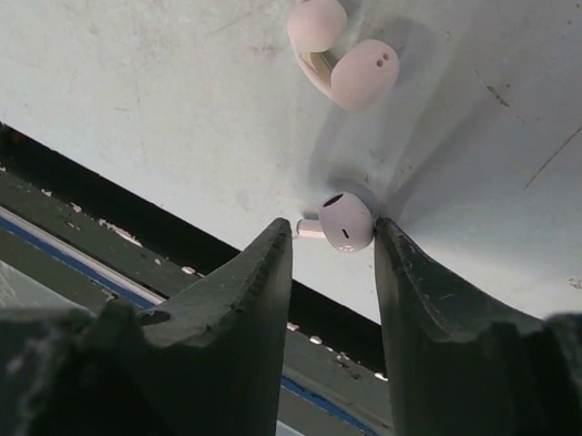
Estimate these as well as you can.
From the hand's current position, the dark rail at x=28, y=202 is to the left.
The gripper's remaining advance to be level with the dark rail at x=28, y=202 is 0.062 m.
